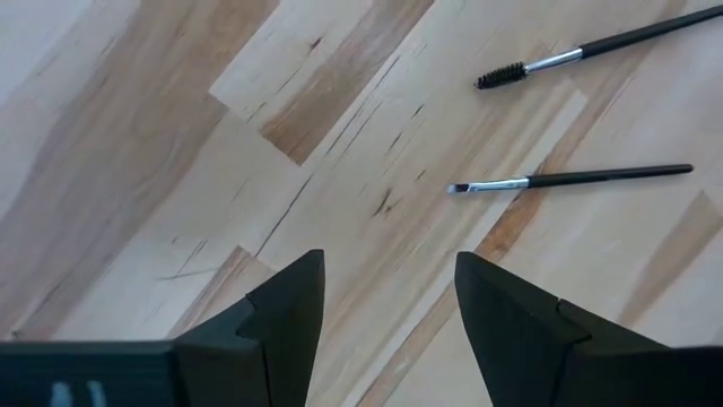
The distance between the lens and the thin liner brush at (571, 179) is 178 mm.
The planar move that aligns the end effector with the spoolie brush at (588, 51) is 94 mm right and 66 mm up.
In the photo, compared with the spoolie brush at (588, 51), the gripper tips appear lower.
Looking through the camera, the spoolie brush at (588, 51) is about 170 mm away.
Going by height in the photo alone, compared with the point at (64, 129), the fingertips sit lower.
